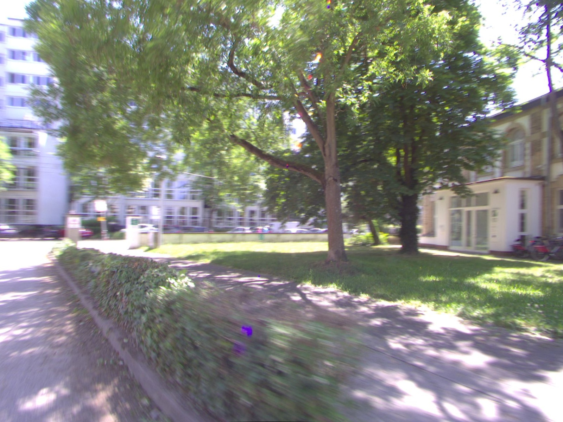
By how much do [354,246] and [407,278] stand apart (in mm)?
14199

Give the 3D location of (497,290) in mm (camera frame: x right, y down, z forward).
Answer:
(4194, 1493, 6855)

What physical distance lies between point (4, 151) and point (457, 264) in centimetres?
3896

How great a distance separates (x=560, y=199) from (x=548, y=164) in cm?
172

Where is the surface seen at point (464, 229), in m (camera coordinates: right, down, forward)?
(10.63, 1.07, 20.46)

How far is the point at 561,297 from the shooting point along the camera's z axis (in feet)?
20.4

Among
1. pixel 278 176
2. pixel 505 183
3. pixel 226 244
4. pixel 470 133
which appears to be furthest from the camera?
pixel 226 244

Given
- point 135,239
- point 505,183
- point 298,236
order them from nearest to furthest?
point 505,183, point 135,239, point 298,236

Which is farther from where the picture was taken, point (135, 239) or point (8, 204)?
point (8, 204)

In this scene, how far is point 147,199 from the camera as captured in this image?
49632 mm

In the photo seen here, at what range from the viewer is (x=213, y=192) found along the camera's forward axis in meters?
43.8

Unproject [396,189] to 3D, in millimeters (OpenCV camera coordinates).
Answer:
(4496, -824, 13733)

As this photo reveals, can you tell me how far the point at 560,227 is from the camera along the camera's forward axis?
56.3 ft

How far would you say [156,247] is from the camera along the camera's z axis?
1785cm

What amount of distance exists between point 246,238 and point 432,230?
14274mm

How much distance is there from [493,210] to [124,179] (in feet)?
57.7

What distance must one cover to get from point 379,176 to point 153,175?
9859 millimetres

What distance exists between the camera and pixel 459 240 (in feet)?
75.1

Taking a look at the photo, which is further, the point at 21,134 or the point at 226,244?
the point at 21,134

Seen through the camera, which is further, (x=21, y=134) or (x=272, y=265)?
(x=21, y=134)

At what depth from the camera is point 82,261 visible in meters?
7.98

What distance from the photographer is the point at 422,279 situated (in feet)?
27.6

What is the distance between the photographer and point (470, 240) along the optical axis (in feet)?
74.0
